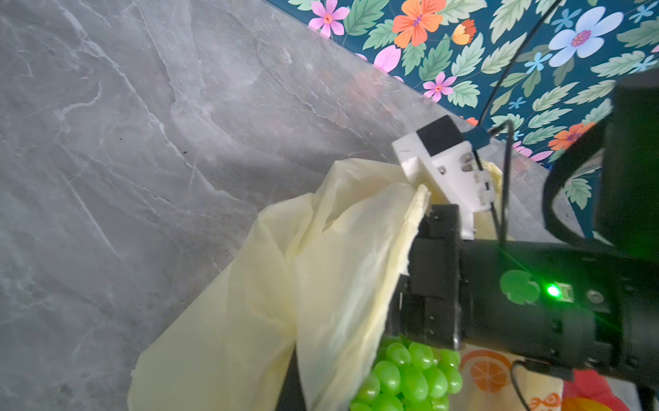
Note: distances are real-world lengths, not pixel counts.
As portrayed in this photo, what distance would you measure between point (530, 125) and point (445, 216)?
2.040ft

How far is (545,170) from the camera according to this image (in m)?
0.661

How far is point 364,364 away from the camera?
7.4cm

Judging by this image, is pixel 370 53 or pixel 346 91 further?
pixel 370 53

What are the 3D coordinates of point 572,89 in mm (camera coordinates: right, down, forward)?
(463, -208, 519)

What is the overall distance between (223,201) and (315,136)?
5.16 inches

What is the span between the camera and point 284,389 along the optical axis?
0.213 ft

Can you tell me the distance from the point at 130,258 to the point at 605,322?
248 mm

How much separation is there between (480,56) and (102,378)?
59.9 cm

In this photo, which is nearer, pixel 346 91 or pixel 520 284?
pixel 520 284

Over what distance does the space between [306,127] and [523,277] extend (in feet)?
0.767

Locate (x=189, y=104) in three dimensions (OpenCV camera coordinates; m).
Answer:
(-0.128, -0.086, 0.226)

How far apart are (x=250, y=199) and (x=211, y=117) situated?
0.273ft

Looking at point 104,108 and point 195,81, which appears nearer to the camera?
point 104,108

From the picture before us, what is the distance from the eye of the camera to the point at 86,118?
0.179 m

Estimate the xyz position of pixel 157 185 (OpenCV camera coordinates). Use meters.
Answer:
(-0.131, -0.014, 0.188)

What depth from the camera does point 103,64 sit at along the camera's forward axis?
0.652 ft

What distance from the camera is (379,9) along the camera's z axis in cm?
38.8

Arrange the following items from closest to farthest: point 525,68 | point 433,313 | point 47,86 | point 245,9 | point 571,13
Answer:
point 433,313
point 47,86
point 245,9
point 571,13
point 525,68

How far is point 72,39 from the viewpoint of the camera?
0.193m

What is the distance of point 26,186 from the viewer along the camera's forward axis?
14.8cm

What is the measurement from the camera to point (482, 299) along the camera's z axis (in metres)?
0.130

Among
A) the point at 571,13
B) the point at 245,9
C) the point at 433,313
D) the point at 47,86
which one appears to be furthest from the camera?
the point at 571,13
